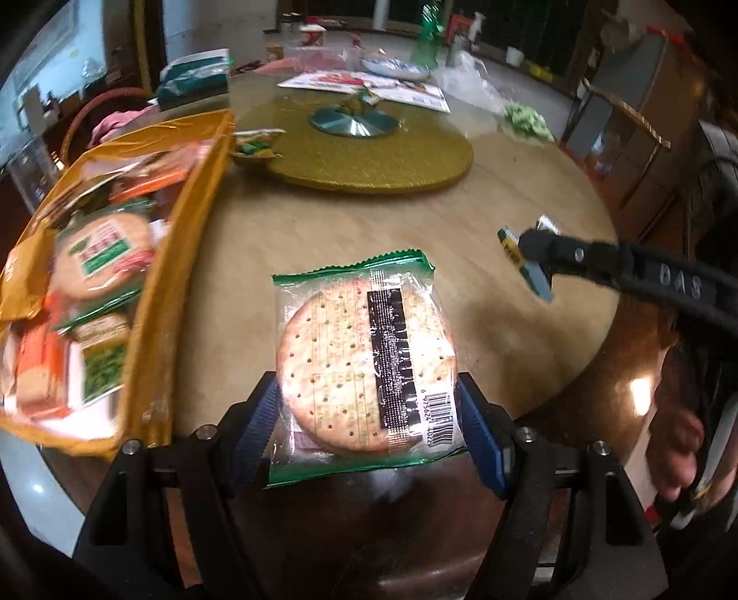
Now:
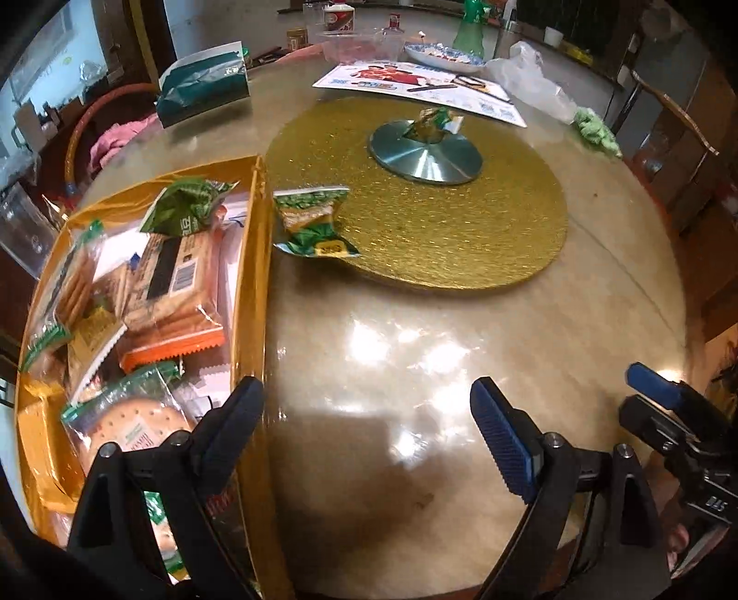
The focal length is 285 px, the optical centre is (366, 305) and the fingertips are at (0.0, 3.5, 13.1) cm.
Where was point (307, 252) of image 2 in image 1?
[248, 157]
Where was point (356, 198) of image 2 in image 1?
[290, 142]
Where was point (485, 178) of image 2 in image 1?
[397, 135]
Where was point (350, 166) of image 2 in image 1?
[292, 128]
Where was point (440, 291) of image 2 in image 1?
[343, 190]
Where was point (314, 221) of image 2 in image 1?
[255, 139]
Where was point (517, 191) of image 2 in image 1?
[422, 142]
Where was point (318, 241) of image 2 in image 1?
[255, 150]
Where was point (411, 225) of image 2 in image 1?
[327, 155]
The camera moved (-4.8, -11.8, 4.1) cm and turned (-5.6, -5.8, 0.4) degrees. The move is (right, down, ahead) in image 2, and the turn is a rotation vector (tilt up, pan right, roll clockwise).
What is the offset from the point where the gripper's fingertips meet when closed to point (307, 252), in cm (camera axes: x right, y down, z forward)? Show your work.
In image 1: (248, 157)
Lens distortion: too large to triangulate
Depth ≈ 16.5 cm
Right of the camera = (x − centre x) × depth ÷ focal length = (307 − 366) × 16.5 ÷ 285 = -3.4 cm
Down from the camera = (y − centre y) × depth ÷ focal length = (252 − 305) × 16.5 ÷ 285 = -3.1 cm
Offset = (right, down, depth) − fingertips = (-3.4, -3.1, 16.5) − (0.0, 3.5, 13.1) = (-3.4, -6.6, 3.4) cm
Would the fingertips close on that exact spot? no
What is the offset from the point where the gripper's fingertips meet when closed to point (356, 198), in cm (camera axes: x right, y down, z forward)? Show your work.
In image 1: (290, 142)
Lens distortion: too large to triangulate
Depth ≈ 21.9 cm
Right of the camera ≈ -0.8 cm
Down from the camera ≈ -8.7 cm
Offset = (right, down, depth) − fingertips = (-0.8, -8.7, 21.9) − (0.0, 3.5, 13.1) = (-0.8, -12.2, 8.8) cm
Would the fingertips close on that exact spot? no
